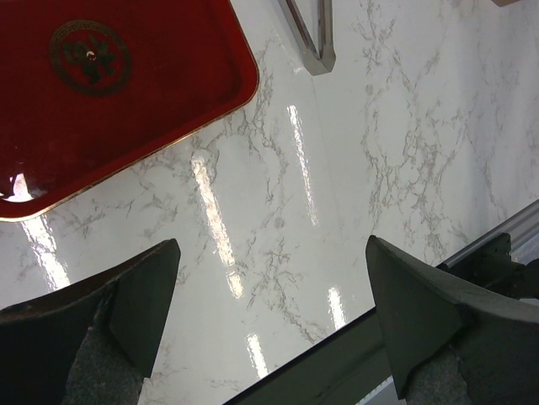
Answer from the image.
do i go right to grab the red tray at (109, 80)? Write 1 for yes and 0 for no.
0

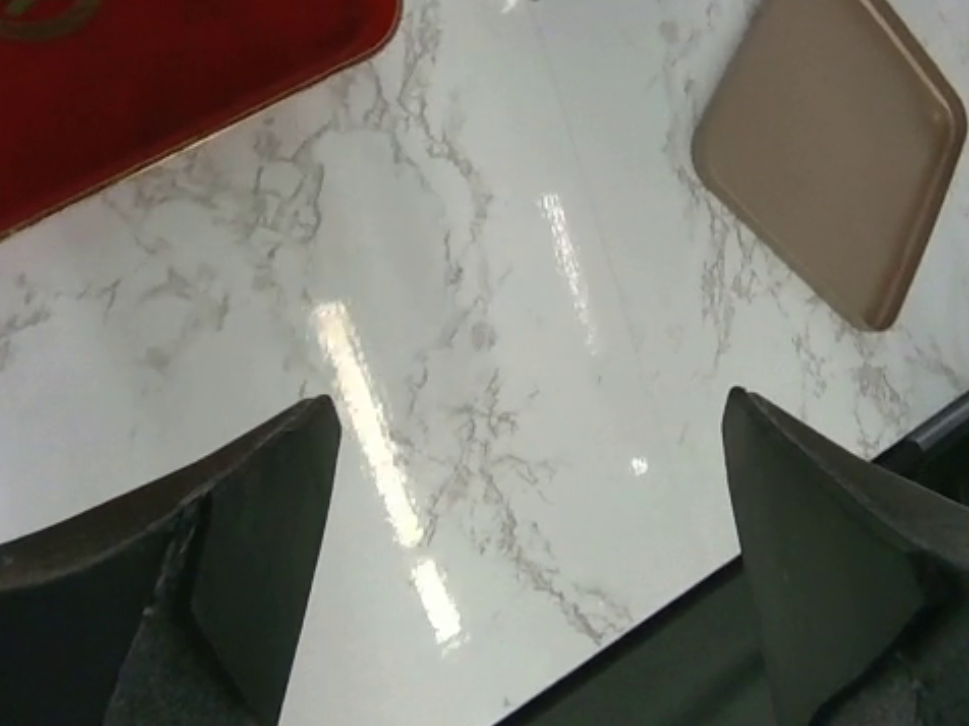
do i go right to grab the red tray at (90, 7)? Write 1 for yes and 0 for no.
0

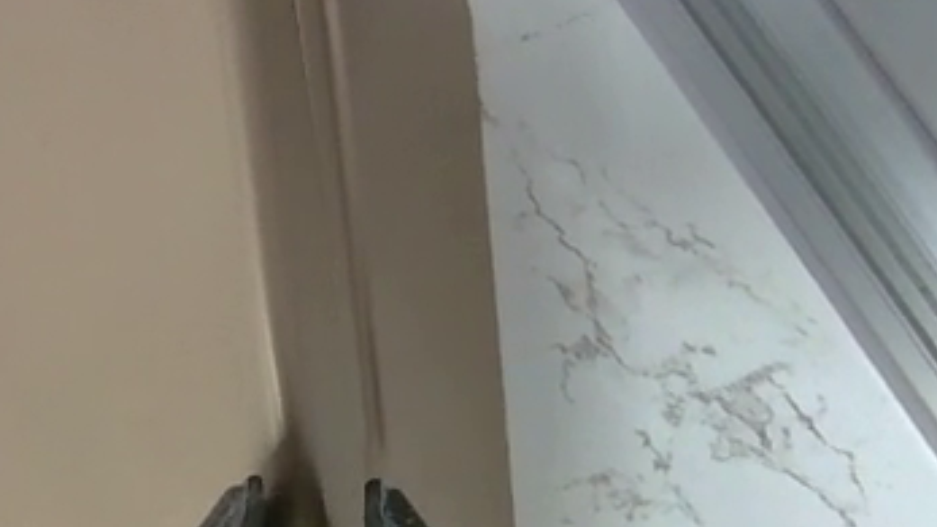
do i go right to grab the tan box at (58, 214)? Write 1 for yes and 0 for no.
0

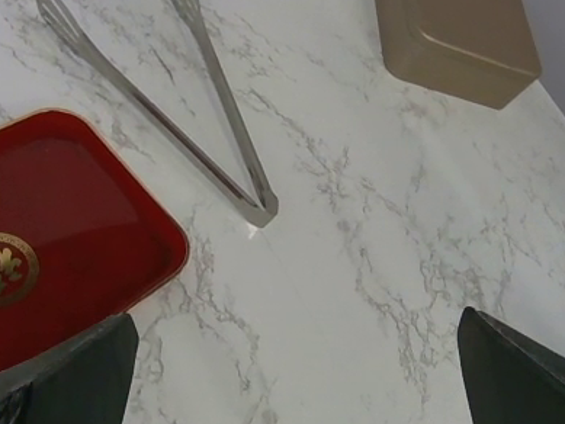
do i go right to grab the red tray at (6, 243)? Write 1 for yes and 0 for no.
0

